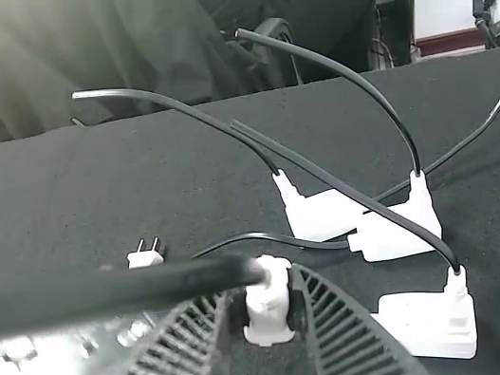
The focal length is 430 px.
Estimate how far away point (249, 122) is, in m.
0.409
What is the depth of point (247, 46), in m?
0.671
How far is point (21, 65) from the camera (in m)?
0.504
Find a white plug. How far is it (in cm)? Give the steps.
Location: (266, 302)
Edge pixels: (246, 300), (288, 300)
Apparent size = 288 − 246 = 42 px
Physical size ≈ 1.2 cm
Depth = focal length × physical size ÷ apparent size = 430 × 1.2 ÷ 42 = 12.3 cm
